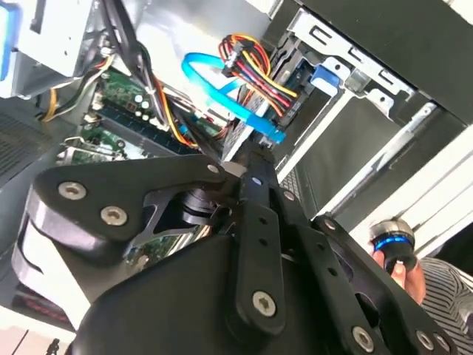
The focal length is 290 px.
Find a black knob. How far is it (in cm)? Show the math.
Location: (392, 236)
Opposite edges: (390, 219), (395, 263)
Apparent span = √((395 − 390)² + (263 − 219)²) = 44 px
Real span ≈ 6.2 cm
Depth = focal length × real span ÷ apparent span = 290 × 6.2 ÷ 44 = 40.9 cm
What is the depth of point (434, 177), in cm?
39.0
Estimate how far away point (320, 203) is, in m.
0.27
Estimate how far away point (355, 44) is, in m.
0.15
